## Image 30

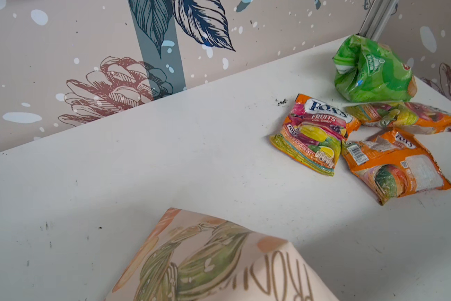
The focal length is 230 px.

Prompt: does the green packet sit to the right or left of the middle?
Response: right

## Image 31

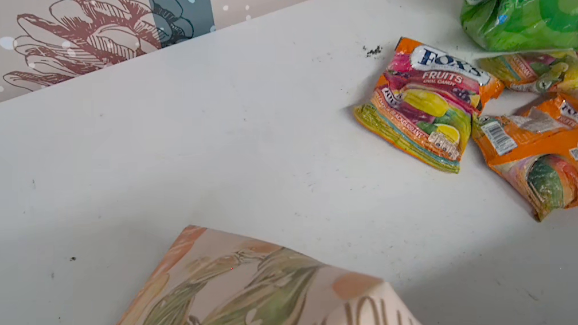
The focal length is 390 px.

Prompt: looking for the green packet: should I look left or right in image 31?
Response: right

